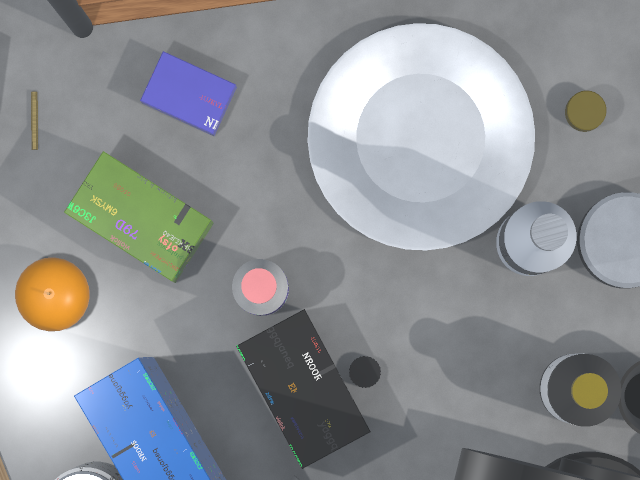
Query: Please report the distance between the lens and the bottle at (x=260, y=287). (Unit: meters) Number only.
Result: 2.43
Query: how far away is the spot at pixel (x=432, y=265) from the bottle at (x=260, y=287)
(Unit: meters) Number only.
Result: 0.20
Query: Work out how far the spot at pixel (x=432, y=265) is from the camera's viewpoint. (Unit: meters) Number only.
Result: 2.56
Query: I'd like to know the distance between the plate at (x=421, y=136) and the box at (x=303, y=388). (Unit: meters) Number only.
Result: 0.26
